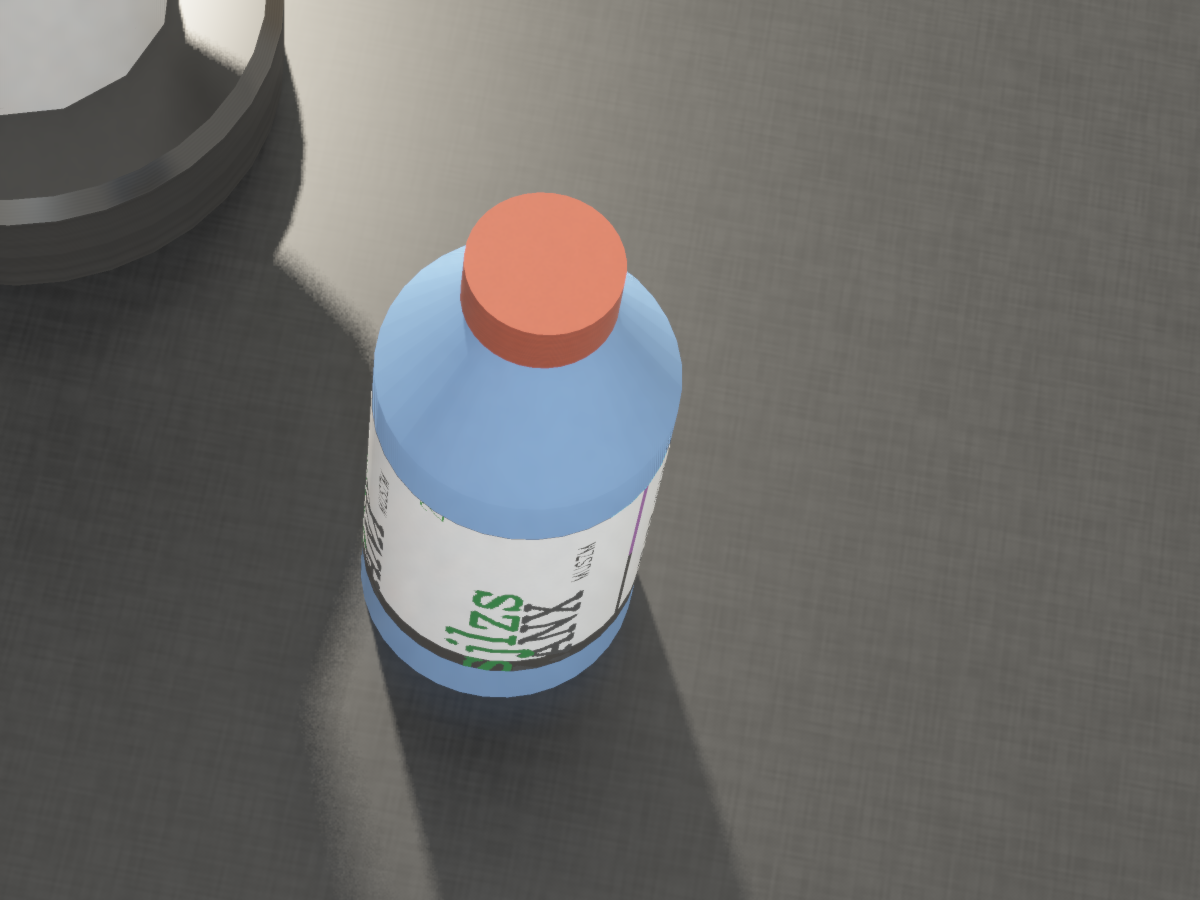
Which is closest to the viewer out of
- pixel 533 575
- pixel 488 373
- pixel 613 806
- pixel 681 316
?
pixel 488 373

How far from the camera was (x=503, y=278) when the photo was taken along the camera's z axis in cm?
58.3

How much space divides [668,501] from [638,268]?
0.198 feet

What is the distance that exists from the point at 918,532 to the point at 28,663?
20.0 centimetres

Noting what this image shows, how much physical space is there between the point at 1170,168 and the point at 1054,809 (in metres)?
0.170

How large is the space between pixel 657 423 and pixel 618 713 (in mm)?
102

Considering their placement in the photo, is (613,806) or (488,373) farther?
(613,806)

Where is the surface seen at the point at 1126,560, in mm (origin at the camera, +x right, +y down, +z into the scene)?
(119, 25, 724)

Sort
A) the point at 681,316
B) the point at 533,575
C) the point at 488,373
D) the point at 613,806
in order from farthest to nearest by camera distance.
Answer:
1. the point at 681,316
2. the point at 613,806
3. the point at 533,575
4. the point at 488,373

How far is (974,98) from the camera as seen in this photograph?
2.546 ft

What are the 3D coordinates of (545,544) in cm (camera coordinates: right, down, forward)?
(-1.1, 1.8, 62.5)

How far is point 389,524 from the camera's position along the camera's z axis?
0.648 meters

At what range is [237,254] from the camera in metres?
0.738

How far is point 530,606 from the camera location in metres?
0.652

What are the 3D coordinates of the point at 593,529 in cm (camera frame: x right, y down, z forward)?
(-0.1, 1.6, 62.6)

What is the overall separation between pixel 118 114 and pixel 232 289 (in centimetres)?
5.0

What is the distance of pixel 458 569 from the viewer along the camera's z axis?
2.099 ft

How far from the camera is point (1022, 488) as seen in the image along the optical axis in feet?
2.395

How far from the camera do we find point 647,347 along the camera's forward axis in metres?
0.613

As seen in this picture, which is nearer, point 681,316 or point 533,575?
point 533,575

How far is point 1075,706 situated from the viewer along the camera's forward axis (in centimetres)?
70.7

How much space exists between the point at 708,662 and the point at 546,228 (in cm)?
14.8
